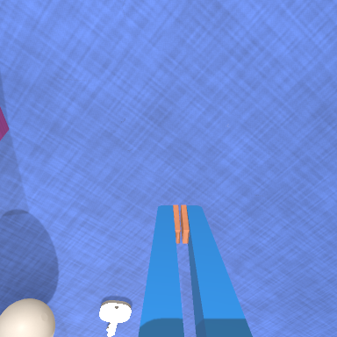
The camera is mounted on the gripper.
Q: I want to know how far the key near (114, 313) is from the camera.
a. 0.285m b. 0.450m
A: a
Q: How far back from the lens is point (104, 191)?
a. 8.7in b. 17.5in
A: a
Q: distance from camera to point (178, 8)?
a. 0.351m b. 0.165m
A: b
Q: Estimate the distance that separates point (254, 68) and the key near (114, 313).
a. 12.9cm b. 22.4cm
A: b
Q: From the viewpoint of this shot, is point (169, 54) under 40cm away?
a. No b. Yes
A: b
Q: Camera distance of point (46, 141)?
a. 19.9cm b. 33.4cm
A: a
